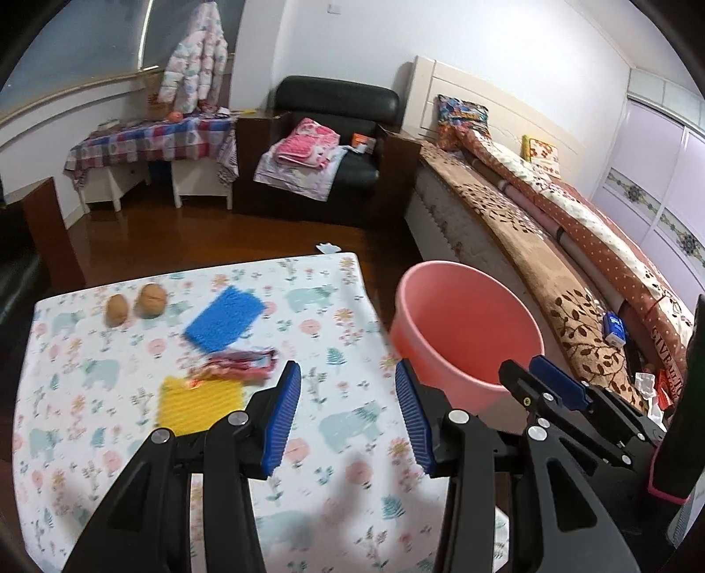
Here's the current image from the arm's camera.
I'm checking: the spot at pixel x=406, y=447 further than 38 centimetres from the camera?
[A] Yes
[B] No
B
